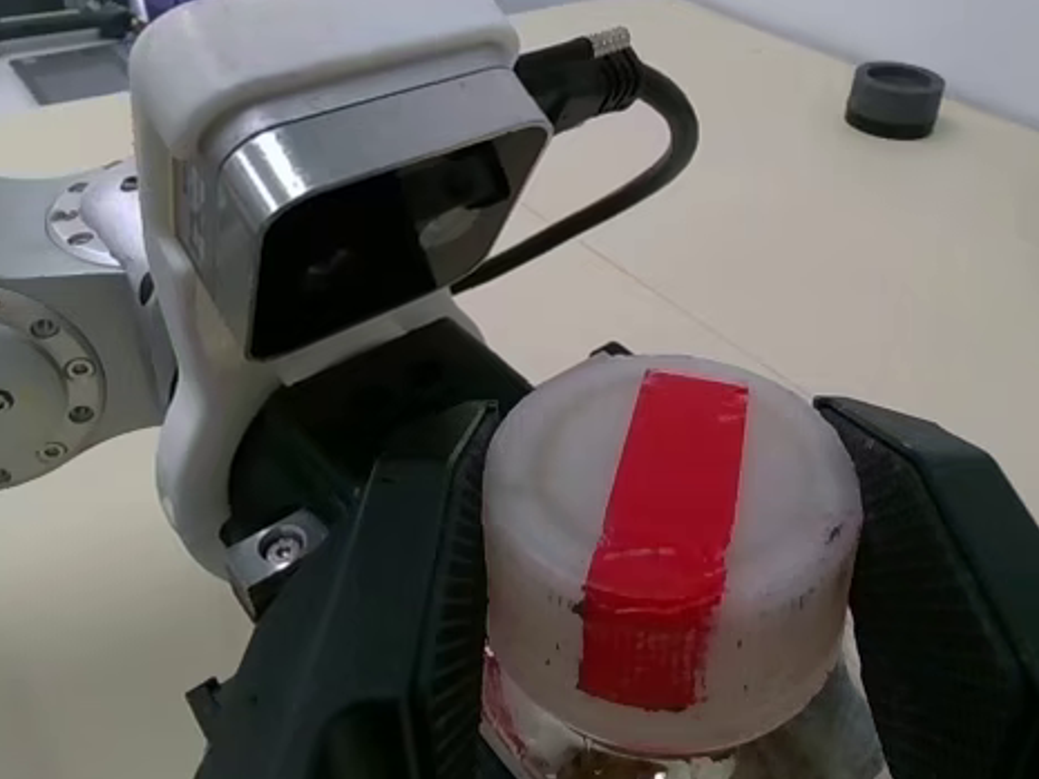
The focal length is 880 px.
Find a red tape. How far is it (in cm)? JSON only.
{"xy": [655, 581], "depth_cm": 7.6}
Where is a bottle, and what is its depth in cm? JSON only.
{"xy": [675, 704], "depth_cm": 7.9}
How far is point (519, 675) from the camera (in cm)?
8.6
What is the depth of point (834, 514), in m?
0.082
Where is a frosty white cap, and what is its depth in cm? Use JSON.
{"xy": [675, 501], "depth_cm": 8.3}
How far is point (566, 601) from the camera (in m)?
0.077
